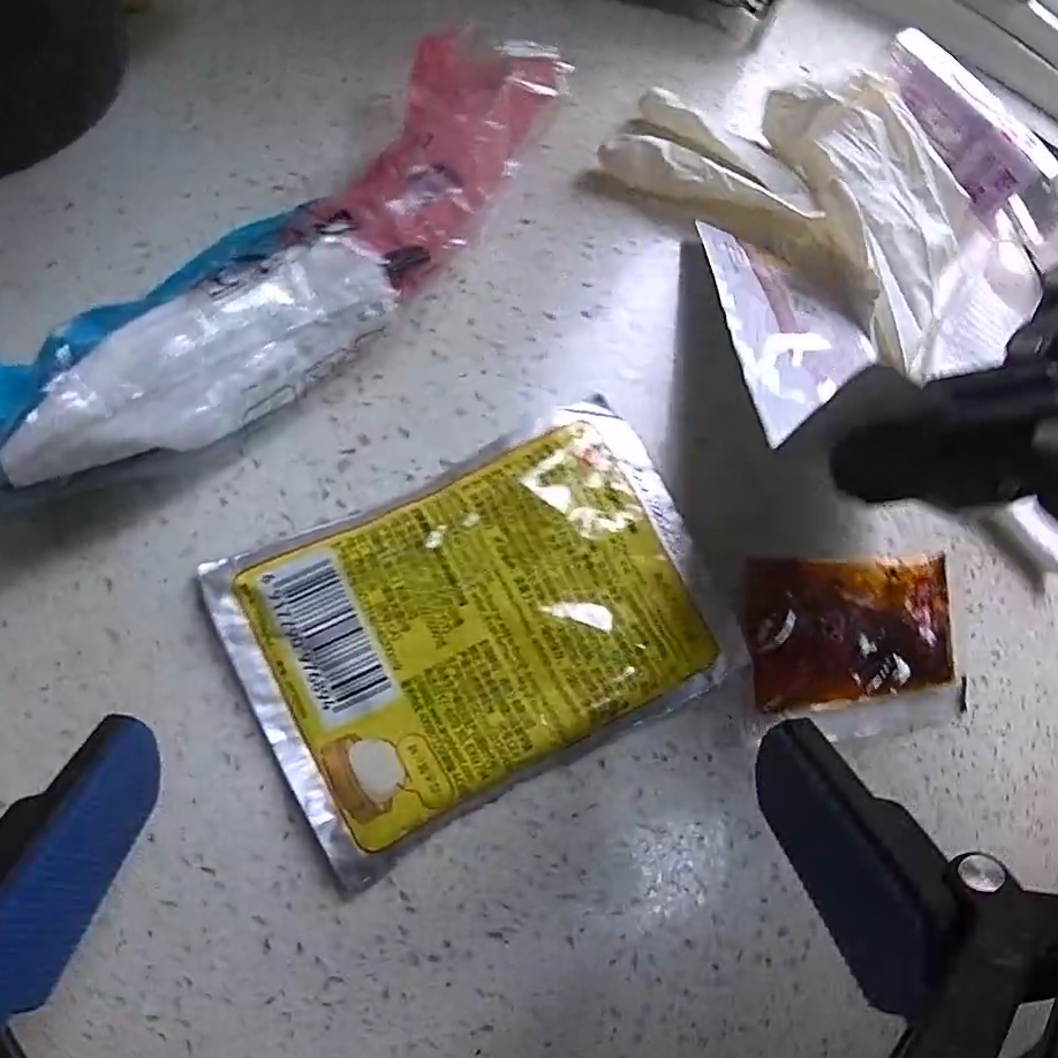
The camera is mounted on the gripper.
Q: Turning the photo upside down by spinning it 180 degrees, on which side would the brown sauce sachet located at (846, 645) appear, right or left?
A: left
Q: Measured horizontally, which is nearer the right border of the photo: the yellow foil packet located at (466, 628) or the brown sauce sachet located at (846, 645)?
A: the brown sauce sachet
